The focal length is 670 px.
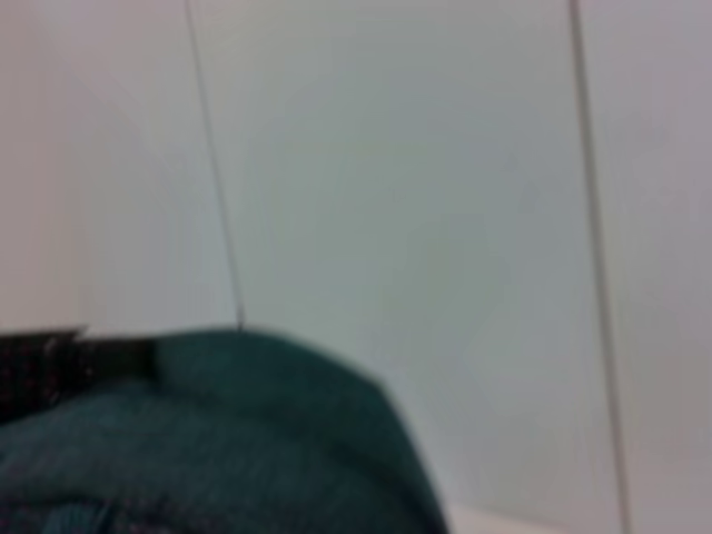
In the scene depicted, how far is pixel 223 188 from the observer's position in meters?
0.653

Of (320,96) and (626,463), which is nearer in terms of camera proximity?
(626,463)

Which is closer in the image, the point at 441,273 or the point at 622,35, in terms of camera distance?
the point at 622,35

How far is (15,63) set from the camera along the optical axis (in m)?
0.915

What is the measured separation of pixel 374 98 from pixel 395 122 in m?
0.027

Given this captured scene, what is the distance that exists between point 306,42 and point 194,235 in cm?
25.0

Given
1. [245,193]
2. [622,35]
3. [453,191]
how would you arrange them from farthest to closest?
[245,193] → [453,191] → [622,35]

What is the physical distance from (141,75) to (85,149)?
0.165 metres

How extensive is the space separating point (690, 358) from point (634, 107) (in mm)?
148

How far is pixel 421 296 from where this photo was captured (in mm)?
510

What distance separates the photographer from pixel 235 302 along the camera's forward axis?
26.47 inches

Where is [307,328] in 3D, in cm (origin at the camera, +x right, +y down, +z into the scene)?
(-5.0, 5.3, 60.4)

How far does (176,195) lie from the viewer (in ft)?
2.327

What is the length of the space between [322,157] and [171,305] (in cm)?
29.6

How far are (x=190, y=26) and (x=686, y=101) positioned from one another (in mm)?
454

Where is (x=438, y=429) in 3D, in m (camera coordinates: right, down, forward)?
(0.058, 0.124, 0.521)

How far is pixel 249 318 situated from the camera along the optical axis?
0.659 metres

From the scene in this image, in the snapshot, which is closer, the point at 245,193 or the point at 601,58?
the point at 601,58

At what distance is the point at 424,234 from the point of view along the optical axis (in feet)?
1.634

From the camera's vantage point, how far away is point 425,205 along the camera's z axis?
19.39 inches

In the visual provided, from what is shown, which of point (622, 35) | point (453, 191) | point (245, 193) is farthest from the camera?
point (245, 193)

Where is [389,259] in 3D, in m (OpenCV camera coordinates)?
(0.021, -0.008, 0.525)

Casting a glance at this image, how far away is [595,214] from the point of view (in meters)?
0.413
